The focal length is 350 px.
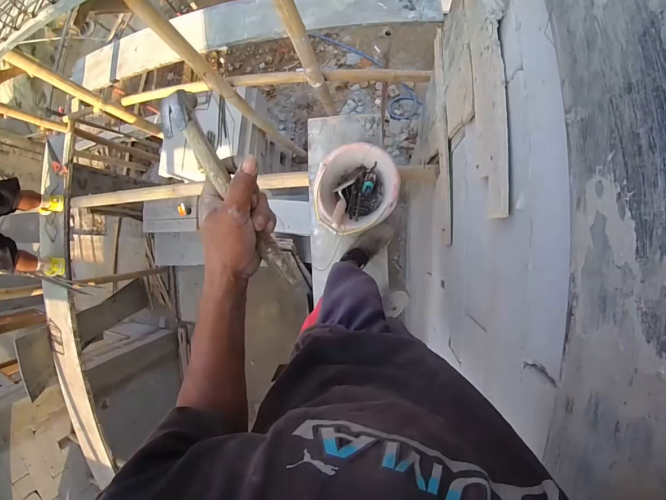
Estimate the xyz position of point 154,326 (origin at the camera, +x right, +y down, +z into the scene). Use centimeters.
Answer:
(-170.4, 72.9, 292.0)

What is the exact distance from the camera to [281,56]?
316.4cm

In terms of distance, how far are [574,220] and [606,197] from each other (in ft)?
0.208

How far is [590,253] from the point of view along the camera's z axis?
0.247m

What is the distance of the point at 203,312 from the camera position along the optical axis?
1.127 ft

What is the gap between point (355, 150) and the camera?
114.1cm

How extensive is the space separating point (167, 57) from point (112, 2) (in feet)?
3.167

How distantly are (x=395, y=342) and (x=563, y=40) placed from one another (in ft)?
1.423

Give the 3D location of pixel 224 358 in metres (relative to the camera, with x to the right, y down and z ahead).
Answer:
(-0.119, 0.116, 0.348)

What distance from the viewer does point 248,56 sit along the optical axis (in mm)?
3119

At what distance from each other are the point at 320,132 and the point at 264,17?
0.811 m

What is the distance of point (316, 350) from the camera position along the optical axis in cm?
46.4

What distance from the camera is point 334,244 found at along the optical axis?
4.310ft

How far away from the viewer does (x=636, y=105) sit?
0.534ft

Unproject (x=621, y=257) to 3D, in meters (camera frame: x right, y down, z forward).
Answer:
(0.219, 0.009, 0.199)

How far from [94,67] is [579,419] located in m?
2.519

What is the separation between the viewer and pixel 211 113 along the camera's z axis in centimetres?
191.3
